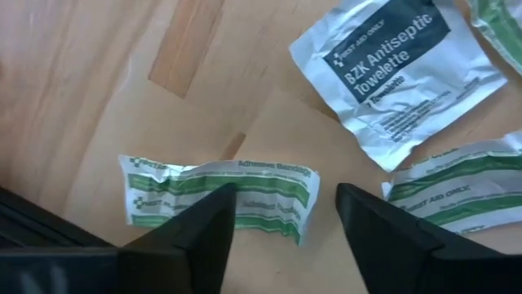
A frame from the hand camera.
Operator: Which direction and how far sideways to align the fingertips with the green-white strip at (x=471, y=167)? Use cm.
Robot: 5.8 cm to the right
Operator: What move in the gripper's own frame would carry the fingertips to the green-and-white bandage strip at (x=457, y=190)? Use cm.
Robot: 5.6 cm to the right, 1.2 cm up, 1.8 cm back
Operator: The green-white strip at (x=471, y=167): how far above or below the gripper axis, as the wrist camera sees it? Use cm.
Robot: 2.1 cm up
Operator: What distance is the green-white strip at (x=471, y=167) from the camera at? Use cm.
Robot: roughly 8.5 cm
